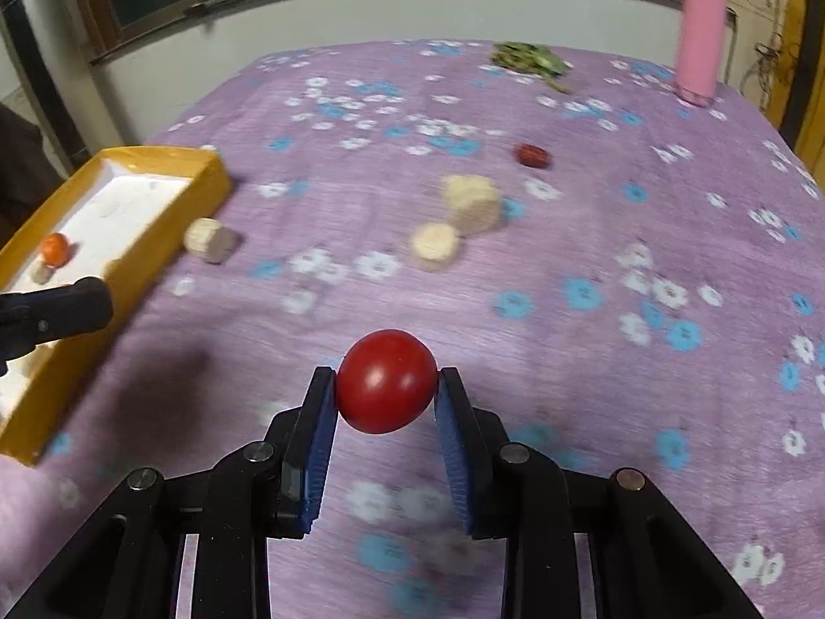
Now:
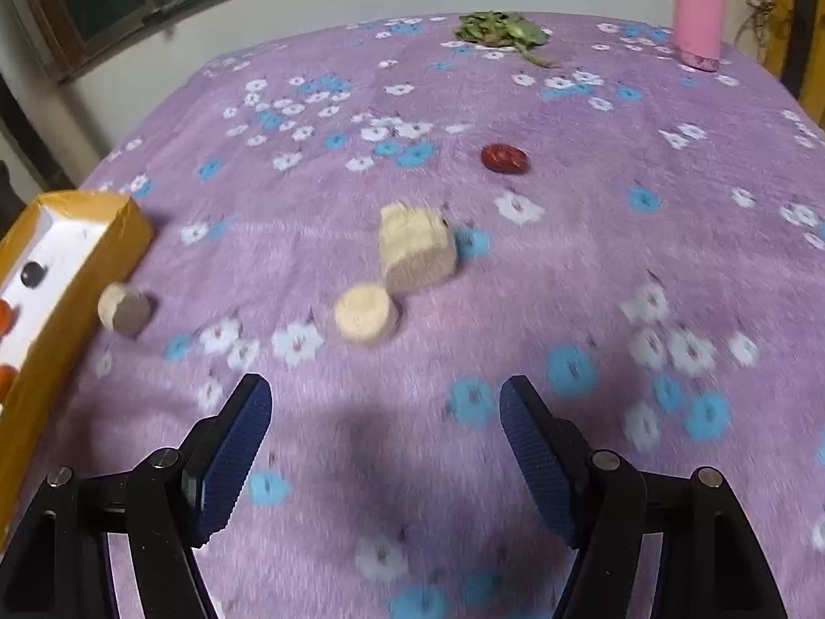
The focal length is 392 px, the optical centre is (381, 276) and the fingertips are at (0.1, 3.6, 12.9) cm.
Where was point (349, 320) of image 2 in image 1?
[423, 246]
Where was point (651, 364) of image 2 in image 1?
[640, 292]
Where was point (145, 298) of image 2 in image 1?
[231, 234]
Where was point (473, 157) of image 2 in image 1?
[507, 153]
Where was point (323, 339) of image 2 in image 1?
[398, 264]
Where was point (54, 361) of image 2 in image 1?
[129, 284]
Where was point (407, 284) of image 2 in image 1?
[465, 227]
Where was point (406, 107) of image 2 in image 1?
[452, 113]
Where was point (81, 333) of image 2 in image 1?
[163, 259]
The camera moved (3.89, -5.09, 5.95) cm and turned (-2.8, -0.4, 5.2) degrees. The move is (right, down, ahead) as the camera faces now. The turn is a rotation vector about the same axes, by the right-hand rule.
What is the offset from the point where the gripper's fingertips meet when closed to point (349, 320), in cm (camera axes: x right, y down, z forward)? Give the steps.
Match in image 1: (423, 246)
Lens distortion: small
With the camera's turn undone = (423, 246) rotated by (2.8, 0.4, -5.2) degrees = (422, 223)
Disparity in y = 223 - 320 = -97 px
Pixels from centre = 223 - 276 = -53 px
Depth = (focal length * move down - pixels from centre * move ahead) / disparity = (392 * (-5.09) - (-53) * 5.95) / (-97) = (-1995.28 - (-315.35)) / (-97) = -1679.93 / (-97) = 17.3 cm
Right of the camera = (x - centre x) * depth / focal length = (349 - 381) * 17.3 / 392 = -1.4 cm
Down from the camera = (y - centre y) * depth / focal length = (320 - 276) * 17.3 / 392 = 1.9 cm
Offset = (right, down, depth) - fingertips = (-1.4, 1.9, 17.3) - (0.1, 3.6, 12.9) = (-1.5, -1.7, 4.4) cm
Between the fingers? no
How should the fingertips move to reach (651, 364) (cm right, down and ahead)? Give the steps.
Match in image 1: (640, 292)
Lens distortion: too large to triangulate
Depth by eye ≈ 13.7 cm
Right of the camera ≈ 11.6 cm
Down from the camera ≈ 3.8 cm
Offset = (right, down, depth) - fingertips = (11.6, 3.8, 13.7) - (0.1, 3.6, 12.9) = (11.5, 0.2, 0.8) cm
Between the fingers? no
